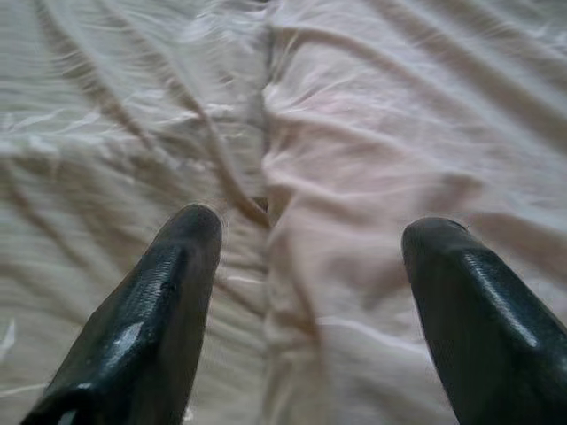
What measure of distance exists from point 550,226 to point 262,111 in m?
0.260

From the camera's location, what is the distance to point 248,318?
0.263 m

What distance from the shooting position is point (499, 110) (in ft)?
0.870

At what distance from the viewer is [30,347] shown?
0.225 m

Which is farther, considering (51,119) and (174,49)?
(174,49)

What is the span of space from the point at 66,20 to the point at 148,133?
0.626 feet

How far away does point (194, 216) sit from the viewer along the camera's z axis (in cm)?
9.8

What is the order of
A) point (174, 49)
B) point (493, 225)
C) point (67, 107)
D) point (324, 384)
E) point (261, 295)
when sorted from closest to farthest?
point (324, 384), point (493, 225), point (261, 295), point (67, 107), point (174, 49)

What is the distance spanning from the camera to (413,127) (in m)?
0.245

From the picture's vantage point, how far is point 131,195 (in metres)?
0.286

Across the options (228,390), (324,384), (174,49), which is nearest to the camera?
(324,384)

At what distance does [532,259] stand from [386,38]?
0.212 m

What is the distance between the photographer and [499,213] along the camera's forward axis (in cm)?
20.6

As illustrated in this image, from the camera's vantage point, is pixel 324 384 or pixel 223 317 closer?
pixel 324 384

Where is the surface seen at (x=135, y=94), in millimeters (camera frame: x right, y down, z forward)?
(-144, -112, 334)

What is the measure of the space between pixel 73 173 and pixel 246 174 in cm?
14.0

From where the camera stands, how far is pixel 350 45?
0.296 meters

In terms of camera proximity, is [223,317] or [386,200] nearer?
[386,200]

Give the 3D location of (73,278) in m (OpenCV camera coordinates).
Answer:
(-0.154, 0.048, 0.252)

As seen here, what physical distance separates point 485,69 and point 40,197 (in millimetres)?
368

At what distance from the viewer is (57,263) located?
254mm

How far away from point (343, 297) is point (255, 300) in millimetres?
114

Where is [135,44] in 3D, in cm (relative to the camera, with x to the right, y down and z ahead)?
(-16.4, -18.0, 37.6)
